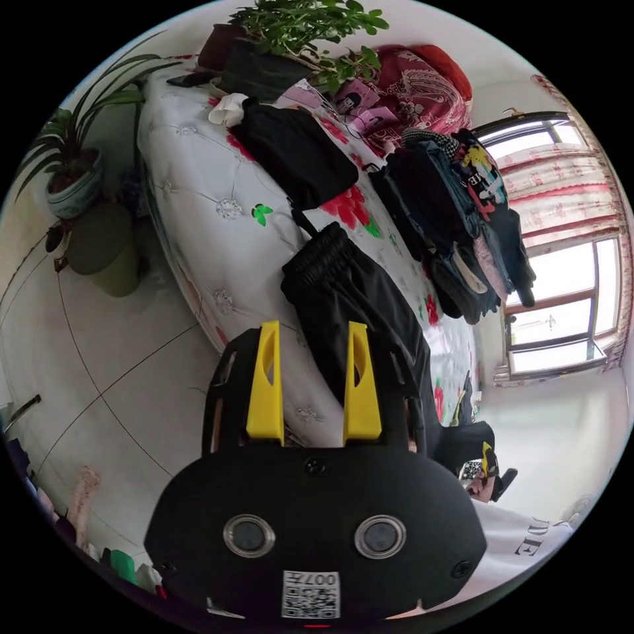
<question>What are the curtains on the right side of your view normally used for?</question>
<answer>They are normally used to cover a window for privacy and to block light.</answer>
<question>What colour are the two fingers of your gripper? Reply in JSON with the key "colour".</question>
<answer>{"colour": "yellow"}</answer>
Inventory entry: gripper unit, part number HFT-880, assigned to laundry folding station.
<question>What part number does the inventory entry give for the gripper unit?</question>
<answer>The part number given for the gripper unit is HFT-880.</answer>
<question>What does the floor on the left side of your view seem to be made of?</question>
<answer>Pale, glossy tiles</answer>
<question>From this vantage point, how far off is the pants near 349,304?</question>
<answer>21.8 centimetres</answer>
<question>Find the depth of the point at 269,290.</question>
<answer>21.7 centimetres</answer>
